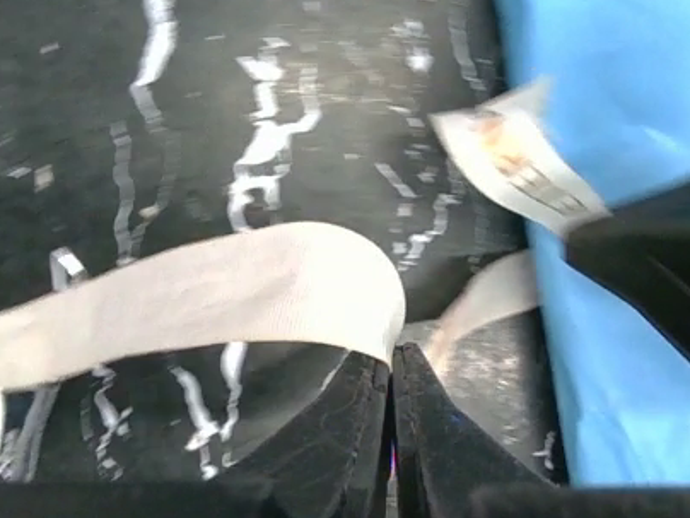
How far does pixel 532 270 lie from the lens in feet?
0.928

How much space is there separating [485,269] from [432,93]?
70mm

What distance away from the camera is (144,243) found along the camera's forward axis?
27.0 centimetres

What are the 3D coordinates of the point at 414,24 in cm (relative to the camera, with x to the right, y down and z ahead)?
(2.6, -8.6, 27.0)

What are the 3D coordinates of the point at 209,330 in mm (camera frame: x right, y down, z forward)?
(-49, 26, 274)

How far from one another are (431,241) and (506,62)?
7.2cm

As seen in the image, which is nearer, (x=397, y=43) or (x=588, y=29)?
(x=588, y=29)

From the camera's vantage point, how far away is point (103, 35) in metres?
0.260

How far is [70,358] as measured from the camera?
0.271 m

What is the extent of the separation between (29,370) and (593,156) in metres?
0.211

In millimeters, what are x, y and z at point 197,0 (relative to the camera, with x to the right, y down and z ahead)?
(-51, -90, 262)

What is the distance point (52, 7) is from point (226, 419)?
157mm

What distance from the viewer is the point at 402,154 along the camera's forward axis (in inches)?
10.85

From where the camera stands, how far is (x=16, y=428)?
0.271m

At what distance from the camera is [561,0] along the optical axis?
0.233 meters

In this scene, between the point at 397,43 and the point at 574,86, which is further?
the point at 397,43

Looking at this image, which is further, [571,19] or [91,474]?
[91,474]

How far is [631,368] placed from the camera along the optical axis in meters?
0.252

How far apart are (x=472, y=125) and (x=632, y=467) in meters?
0.137

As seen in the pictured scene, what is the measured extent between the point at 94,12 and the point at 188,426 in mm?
151

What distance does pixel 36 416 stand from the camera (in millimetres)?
272
